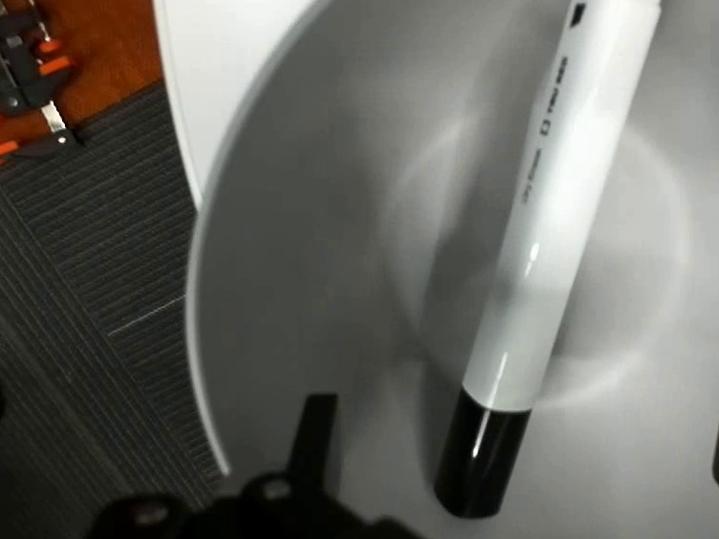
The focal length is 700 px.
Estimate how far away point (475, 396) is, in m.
0.184
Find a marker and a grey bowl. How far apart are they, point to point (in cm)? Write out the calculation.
Marker: at (556, 205), depth ≈ 16.5 cm
Grey bowl: at (313, 234), depth ≈ 16.6 cm
Gap in the image plane ≈ 5.8 cm
Depth gap = 16.6 - 16.5 = 0.1 cm
Total distance = sqrt(gap in the image plane^2 + depth gap^2) = sqrt(5.8^2 + 0.1^2) = 5.8 cm
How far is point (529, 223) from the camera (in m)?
0.168
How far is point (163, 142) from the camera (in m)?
0.870
